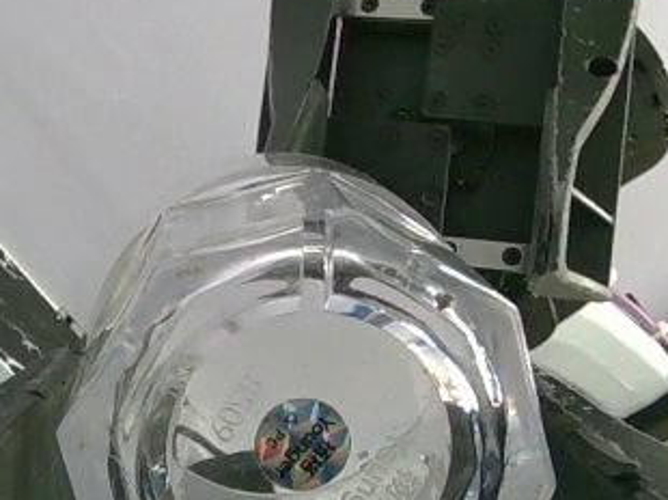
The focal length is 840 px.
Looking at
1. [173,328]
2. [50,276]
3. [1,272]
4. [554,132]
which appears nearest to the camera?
[173,328]

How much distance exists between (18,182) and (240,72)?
0.771 feet

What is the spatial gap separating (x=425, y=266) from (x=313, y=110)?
0.125m

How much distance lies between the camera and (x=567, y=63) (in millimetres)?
233

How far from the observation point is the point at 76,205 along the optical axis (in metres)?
0.795

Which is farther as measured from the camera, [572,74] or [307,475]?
[572,74]

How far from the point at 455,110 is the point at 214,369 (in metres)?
0.175

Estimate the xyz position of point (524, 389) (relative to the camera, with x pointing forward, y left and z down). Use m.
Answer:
(0.110, -0.025, 0.018)

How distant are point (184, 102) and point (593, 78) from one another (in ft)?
1.910

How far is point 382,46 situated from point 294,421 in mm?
195

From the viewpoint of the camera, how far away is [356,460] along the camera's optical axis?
10.8cm

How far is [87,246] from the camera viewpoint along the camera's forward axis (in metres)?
0.812

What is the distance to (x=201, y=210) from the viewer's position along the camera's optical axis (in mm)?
126

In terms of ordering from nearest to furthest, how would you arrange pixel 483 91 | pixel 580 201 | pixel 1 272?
1. pixel 580 201
2. pixel 483 91
3. pixel 1 272

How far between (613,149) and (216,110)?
563 millimetres

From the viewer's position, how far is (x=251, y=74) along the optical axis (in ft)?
2.493

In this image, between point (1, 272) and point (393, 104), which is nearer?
point (393, 104)

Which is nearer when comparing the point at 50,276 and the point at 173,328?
the point at 173,328

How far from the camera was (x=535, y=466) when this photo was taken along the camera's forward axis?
0.111m

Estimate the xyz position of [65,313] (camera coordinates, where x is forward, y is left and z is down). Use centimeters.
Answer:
(79.5, 25.6, 6.1)

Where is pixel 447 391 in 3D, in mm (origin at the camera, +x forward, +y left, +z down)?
(108, -14, 18)

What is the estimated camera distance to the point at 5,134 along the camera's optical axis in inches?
30.24

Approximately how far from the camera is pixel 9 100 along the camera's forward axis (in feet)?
2.484
